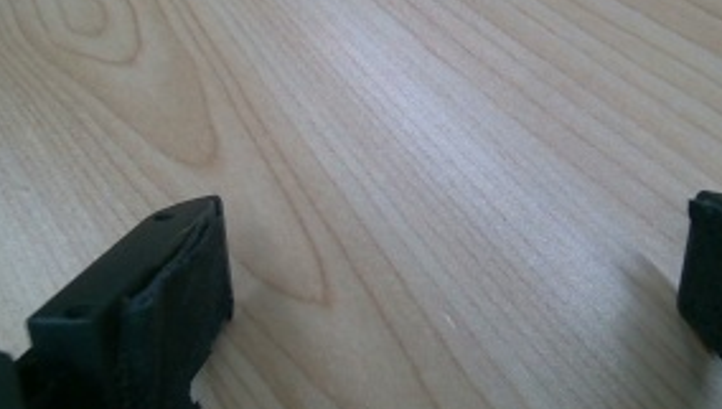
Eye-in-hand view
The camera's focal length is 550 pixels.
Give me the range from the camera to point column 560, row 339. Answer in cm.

9.6

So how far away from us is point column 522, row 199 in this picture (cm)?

10.9

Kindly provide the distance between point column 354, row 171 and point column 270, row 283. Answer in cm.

2.8

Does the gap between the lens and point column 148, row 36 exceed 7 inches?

no

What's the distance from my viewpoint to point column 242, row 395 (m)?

0.096

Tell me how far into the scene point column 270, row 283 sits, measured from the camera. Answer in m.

0.105

